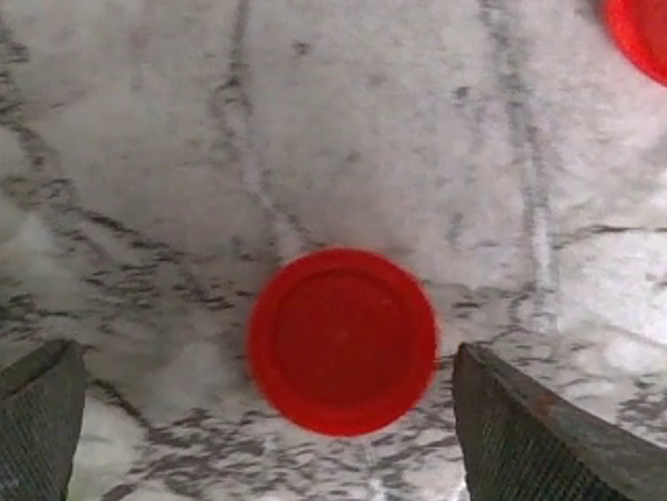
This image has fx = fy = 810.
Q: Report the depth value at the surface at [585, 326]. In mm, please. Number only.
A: 168
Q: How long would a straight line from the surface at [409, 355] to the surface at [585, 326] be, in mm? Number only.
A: 38
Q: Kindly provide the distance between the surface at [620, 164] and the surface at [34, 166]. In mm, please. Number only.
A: 118
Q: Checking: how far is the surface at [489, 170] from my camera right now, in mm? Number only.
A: 166
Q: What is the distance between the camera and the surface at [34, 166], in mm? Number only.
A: 159
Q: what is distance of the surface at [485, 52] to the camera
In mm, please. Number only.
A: 165
